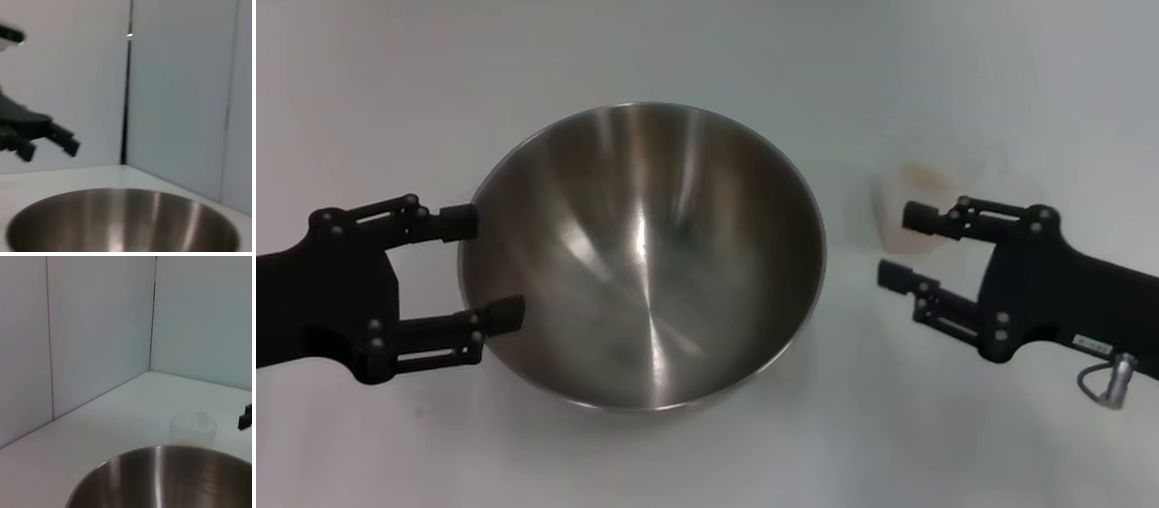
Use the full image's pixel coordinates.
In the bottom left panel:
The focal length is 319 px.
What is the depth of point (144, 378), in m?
0.90
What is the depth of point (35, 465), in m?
0.48
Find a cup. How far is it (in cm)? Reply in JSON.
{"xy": [193, 428], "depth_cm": 62.5}
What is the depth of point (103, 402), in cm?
71.5
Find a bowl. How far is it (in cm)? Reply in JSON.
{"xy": [182, 476], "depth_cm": 38.4}
